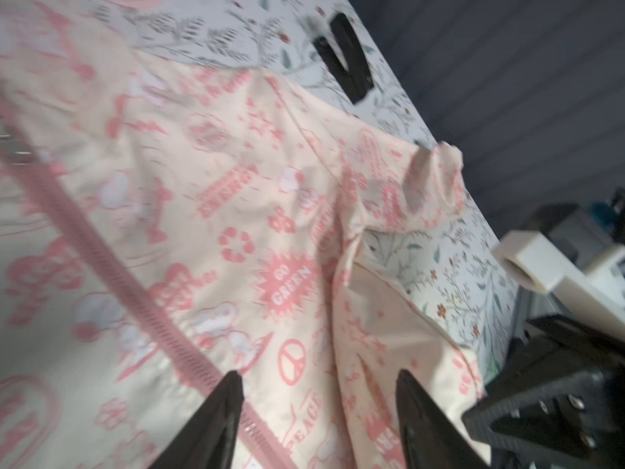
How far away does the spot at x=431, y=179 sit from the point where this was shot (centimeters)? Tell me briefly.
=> Measured from the camera, the spot at x=431, y=179 is 39.2 centimetres away.
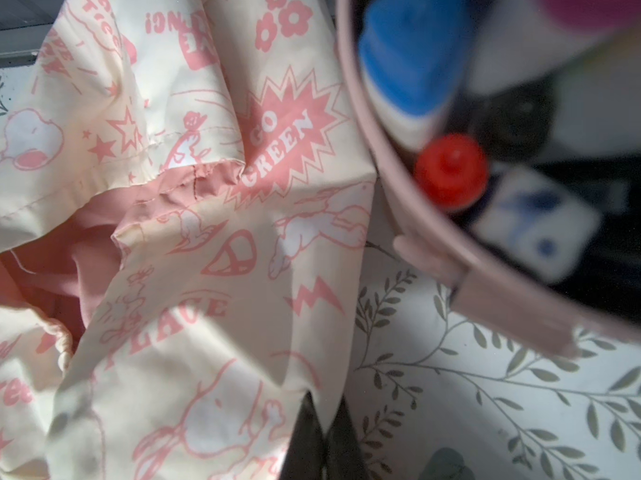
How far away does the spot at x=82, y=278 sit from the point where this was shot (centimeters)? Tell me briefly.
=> Measured from the camera, the spot at x=82, y=278 is 14.8 centimetres away.
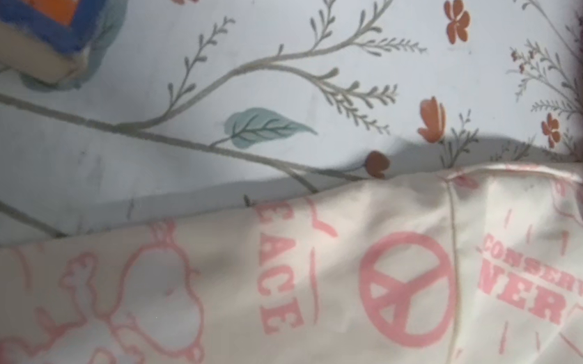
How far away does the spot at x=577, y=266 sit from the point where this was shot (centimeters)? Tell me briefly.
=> Measured from the camera, the spot at x=577, y=266 is 20.0 centimetres away.
